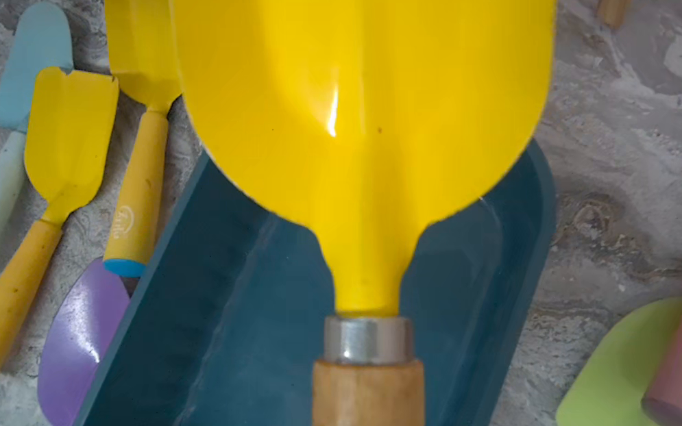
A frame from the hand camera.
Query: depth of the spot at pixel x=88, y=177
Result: About 13 inches.
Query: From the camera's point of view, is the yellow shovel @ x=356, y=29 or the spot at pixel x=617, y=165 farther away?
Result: The spot at pixel x=617, y=165.
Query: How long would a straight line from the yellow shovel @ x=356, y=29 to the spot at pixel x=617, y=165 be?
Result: About 9 inches.
